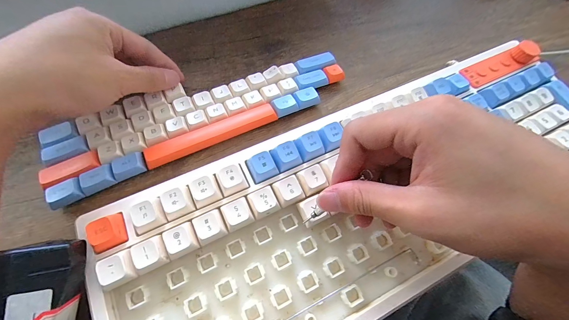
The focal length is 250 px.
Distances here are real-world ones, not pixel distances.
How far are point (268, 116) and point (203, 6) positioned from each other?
0.17 metres

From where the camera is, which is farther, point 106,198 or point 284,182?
point 106,198

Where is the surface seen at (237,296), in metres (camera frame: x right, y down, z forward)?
(-0.029, 0.084, 0.157)

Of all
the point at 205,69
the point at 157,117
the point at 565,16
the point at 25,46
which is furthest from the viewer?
the point at 565,16

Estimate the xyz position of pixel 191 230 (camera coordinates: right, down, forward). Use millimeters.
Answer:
(-57, 43, 155)

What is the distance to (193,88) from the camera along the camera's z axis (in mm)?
247

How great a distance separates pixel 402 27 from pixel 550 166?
267mm

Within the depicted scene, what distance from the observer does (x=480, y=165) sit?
0.10 meters

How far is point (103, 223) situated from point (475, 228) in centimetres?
19.1

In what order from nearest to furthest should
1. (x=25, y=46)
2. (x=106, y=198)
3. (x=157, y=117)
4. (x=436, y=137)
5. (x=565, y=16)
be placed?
(x=436, y=137) < (x=25, y=46) < (x=106, y=198) < (x=157, y=117) < (x=565, y=16)

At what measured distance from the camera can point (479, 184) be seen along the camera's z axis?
0.332ft

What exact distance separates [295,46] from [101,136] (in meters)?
0.21

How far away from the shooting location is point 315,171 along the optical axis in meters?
0.17

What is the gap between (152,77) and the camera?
0.676 feet

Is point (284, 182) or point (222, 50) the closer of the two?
point (284, 182)

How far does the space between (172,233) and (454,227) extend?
0.15m

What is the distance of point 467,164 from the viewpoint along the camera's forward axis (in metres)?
0.10

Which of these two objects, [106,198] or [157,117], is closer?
[106,198]

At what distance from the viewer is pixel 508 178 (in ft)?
0.32

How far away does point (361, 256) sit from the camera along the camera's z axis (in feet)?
0.56

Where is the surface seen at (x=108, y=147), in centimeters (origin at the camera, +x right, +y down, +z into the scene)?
(-14.1, -1.0, 20.3)

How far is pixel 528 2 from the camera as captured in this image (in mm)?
337

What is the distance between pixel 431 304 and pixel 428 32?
0.982ft
